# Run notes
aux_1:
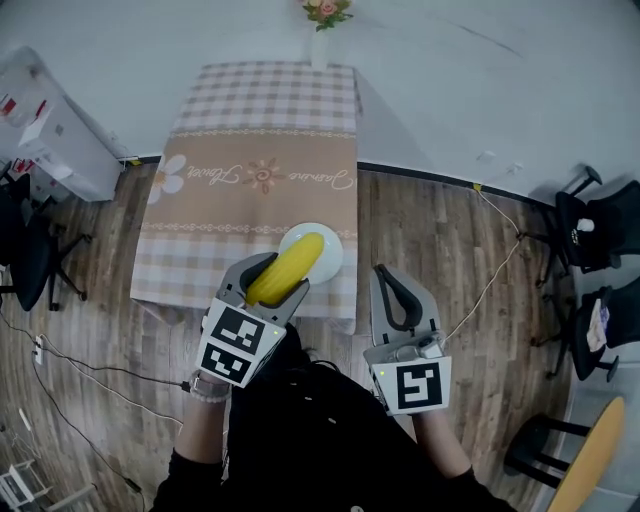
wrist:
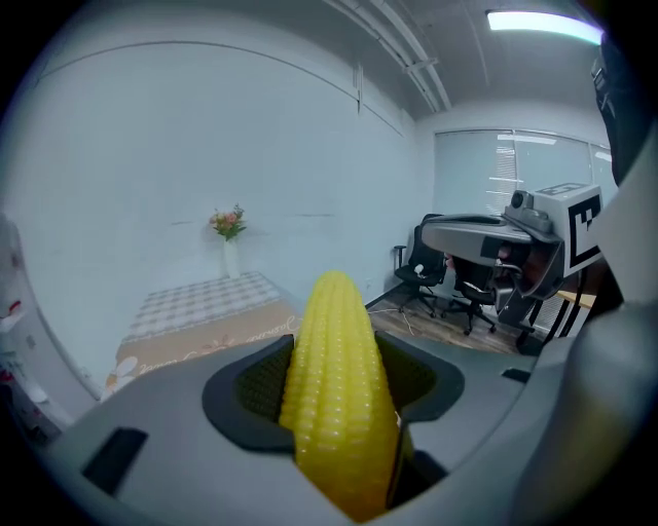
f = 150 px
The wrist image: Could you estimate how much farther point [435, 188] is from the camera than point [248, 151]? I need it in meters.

~1.02m

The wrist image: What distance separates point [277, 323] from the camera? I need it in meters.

~0.43m

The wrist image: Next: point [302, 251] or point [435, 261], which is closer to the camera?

point [302, 251]

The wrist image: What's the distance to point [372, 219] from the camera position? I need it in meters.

~1.35m

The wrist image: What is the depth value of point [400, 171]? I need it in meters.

~1.47m

